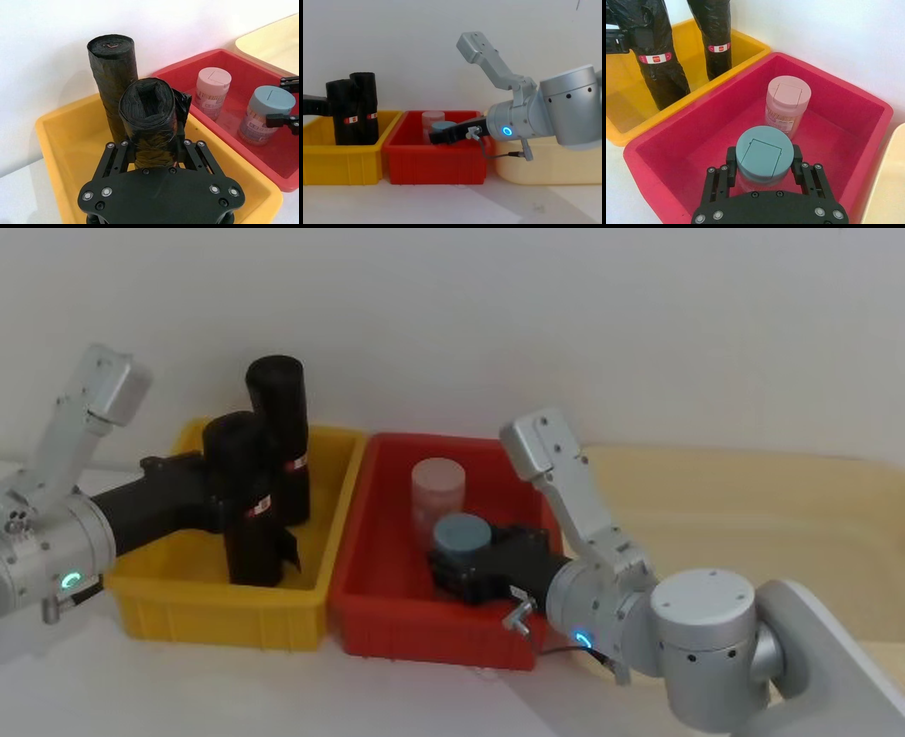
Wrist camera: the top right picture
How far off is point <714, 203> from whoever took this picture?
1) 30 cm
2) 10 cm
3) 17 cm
2) 10 cm
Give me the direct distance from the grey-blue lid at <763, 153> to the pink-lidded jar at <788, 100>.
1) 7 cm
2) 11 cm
1) 7 cm
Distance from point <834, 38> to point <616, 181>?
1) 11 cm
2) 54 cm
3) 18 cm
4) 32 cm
4) 32 cm
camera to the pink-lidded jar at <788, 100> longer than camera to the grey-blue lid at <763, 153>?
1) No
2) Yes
2) Yes
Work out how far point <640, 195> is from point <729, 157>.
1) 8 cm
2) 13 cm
2) 13 cm
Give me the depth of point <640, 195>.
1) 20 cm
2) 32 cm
1) 20 cm
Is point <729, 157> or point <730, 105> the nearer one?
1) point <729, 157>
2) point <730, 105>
1) point <729, 157>
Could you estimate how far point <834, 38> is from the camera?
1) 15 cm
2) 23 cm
2) 23 cm
